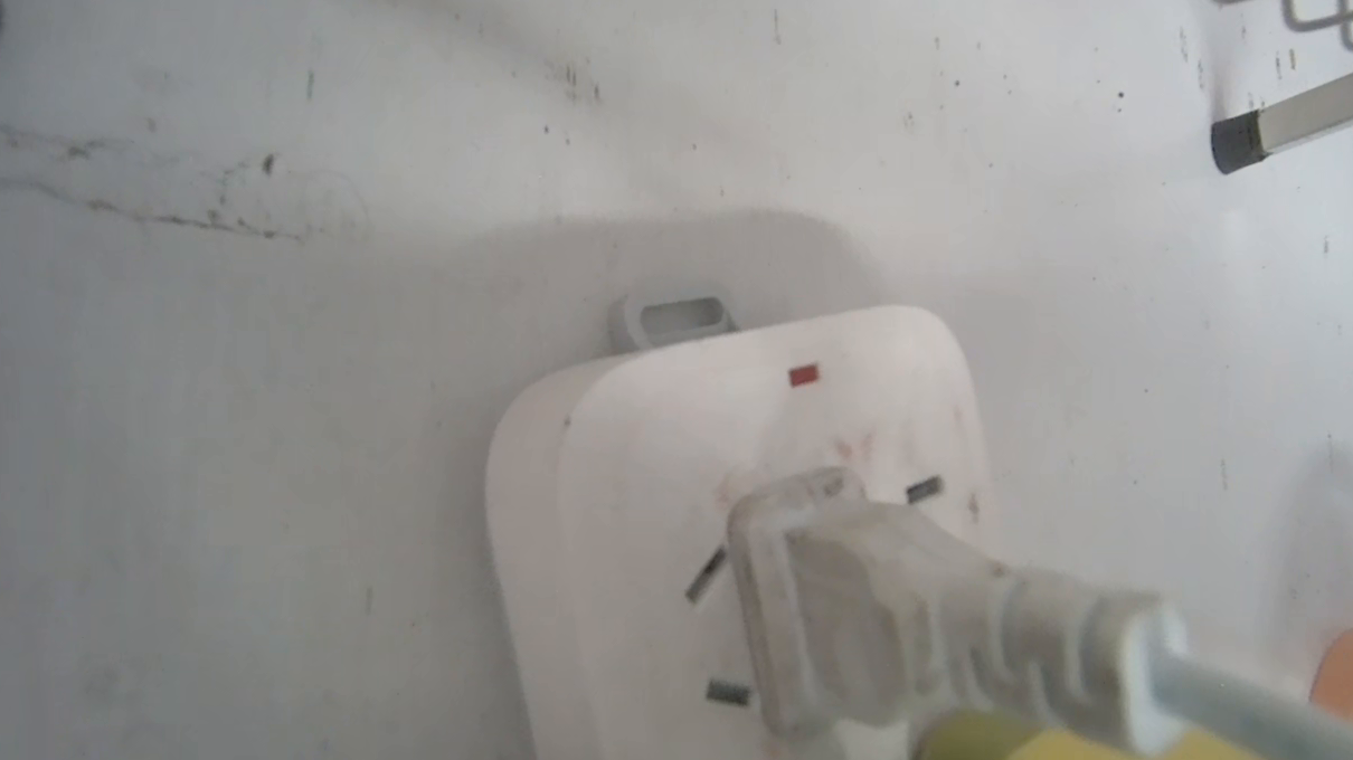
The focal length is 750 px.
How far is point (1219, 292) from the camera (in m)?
0.253
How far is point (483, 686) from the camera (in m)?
0.108
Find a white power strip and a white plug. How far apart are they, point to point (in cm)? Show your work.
White power strip: pixel (632, 448), depth ≈ 9.8 cm
White plug: pixel (893, 625), depth ≈ 9.0 cm
Gap in the image plane ≈ 3.6 cm
Depth gap = 9.8 - 9.0 = 0.8 cm
Straight-line distance = √(gap in the image plane² + depth gap²) = √(3.6² + 0.8²) = 3.7 cm
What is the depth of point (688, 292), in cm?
12.8
